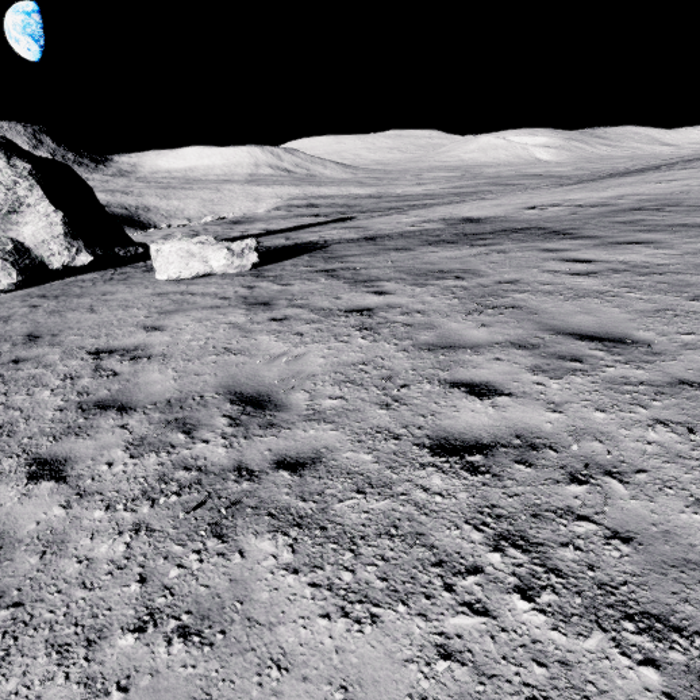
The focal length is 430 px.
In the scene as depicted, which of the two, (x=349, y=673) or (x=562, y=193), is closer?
(x=349, y=673)

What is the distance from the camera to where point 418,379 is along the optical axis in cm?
472

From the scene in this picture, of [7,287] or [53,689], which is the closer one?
[53,689]

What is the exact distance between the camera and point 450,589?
2350 mm

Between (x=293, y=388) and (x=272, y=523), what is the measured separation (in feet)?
6.73

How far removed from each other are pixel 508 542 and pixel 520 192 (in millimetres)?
26229

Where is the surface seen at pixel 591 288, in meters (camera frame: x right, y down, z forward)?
(3.85, -0.98, 6.99)

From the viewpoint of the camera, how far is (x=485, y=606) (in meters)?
2.25

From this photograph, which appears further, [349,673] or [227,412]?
[227,412]

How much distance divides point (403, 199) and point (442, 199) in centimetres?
1303

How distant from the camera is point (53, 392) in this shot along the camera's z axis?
215 inches

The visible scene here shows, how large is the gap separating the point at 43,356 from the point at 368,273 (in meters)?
6.47

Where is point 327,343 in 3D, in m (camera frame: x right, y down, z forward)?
(-0.31, -0.08, 6.01)

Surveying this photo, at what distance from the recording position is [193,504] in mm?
3200

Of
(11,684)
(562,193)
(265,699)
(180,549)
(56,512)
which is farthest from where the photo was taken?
(562,193)

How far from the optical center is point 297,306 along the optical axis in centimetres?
795

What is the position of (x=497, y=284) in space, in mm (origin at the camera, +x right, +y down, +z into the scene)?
(2642, -1169, 7793)

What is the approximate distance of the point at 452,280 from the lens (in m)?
8.40

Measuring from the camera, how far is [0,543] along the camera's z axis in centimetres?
302

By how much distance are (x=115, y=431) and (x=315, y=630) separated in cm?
314

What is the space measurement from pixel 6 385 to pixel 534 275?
865cm

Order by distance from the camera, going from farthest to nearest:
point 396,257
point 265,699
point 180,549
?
1. point 396,257
2. point 180,549
3. point 265,699

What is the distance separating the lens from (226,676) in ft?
6.69
